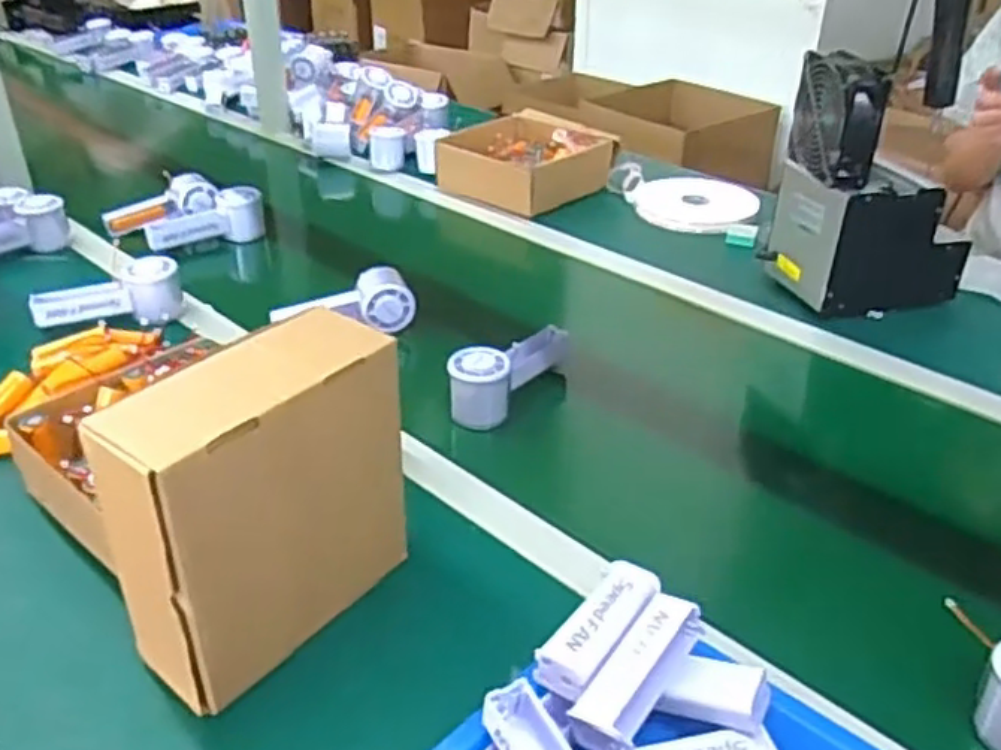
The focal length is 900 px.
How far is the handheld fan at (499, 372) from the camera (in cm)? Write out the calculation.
Opposite edges: (449, 387), (564, 356)
Physical span ≈ 11.6 cm
Apparent span = √((564 − 449)² + (387 − 356)²) = 119 px
Distance from the camera = focal length × physical span / apparent span = 900 × 11.6 / 119 = 87.7 cm
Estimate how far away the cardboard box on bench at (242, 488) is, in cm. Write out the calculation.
Opposite edges: (111, 560), (401, 412)
Physical span ≈ 20.9 cm
Apparent span = √((401 − 111)² + (560 − 412)²) = 326 px
Distance from the camera = focal length × physical span / apparent span = 900 × 20.9 / 326 = 57.7 cm
